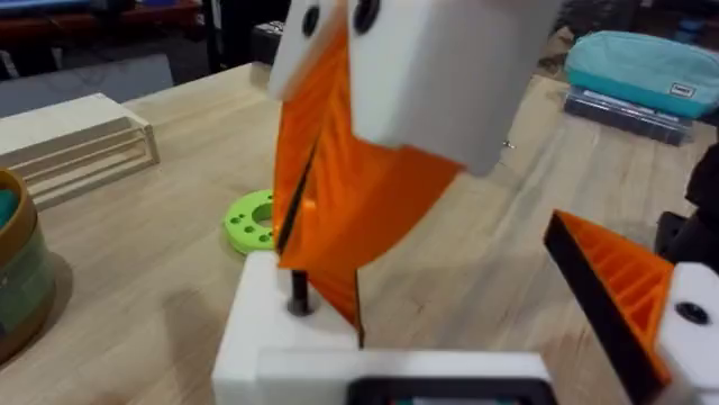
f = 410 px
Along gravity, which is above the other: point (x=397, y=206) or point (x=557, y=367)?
point (x=397, y=206)
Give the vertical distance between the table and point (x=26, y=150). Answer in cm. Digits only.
4.9
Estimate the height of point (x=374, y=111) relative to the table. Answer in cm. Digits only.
25.3
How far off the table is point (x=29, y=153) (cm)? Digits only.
4.6
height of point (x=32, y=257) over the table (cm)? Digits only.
6.5
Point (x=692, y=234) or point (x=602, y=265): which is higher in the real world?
point (x=602, y=265)
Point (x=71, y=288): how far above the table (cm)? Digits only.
0.0
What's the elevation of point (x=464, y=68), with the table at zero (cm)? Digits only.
26.2
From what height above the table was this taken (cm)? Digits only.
28.6
